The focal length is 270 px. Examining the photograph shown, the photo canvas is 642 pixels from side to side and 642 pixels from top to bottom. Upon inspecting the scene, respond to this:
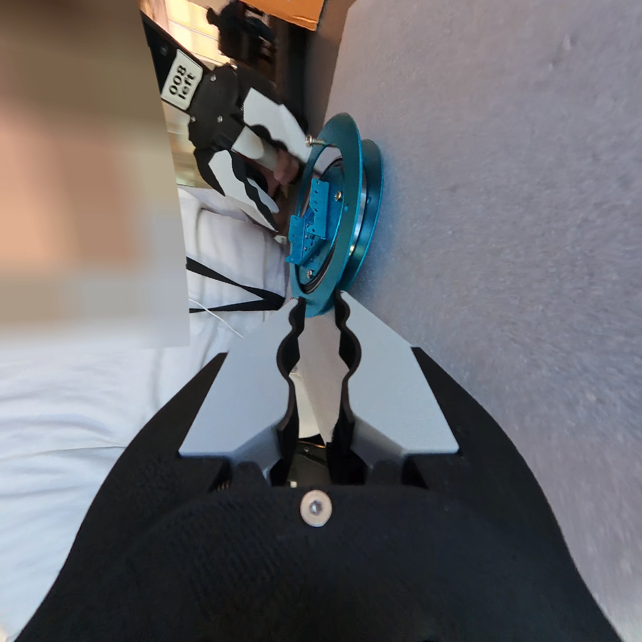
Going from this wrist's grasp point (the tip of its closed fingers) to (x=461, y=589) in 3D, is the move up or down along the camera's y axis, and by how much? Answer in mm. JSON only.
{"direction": "down", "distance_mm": 54}

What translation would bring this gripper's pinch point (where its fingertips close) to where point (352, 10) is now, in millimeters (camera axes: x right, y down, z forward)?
(26, -225, 54)

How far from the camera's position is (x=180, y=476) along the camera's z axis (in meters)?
0.06

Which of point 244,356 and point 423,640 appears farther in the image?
point 244,356

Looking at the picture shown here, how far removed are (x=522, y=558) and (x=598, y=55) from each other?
0.11 meters

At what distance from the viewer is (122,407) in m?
0.29

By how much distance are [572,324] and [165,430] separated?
4.16 inches

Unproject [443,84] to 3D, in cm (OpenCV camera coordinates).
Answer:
(5.1, -9.8, 11.2)

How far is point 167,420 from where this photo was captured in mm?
71

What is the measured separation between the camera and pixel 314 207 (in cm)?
16.9

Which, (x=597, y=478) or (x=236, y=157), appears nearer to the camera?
(x=597, y=478)

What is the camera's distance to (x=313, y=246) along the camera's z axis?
178mm

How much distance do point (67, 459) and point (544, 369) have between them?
1.280 ft

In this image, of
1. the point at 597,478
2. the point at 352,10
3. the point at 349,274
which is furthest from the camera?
the point at 352,10

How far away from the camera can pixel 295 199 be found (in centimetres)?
33.7

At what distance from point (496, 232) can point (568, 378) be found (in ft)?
0.15

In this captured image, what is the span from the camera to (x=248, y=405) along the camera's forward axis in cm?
7.5

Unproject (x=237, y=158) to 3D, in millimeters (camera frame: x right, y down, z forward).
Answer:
(-77, -149, 247)

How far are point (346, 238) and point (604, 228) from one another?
98 mm

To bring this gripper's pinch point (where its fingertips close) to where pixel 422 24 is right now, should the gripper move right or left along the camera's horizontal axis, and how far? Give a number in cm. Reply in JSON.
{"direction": "right", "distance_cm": 4.9}

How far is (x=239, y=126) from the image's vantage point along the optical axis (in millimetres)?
251

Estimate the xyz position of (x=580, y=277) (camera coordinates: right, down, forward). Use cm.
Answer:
(6.3, -1.1, 6.6)

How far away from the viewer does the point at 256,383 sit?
0.08 m

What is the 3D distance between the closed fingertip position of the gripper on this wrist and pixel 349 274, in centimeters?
2.3

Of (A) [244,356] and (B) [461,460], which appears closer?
(B) [461,460]

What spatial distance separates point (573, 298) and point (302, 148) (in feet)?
0.67

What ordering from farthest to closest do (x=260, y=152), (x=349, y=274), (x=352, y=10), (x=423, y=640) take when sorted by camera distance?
(x=260, y=152)
(x=352, y=10)
(x=349, y=274)
(x=423, y=640)
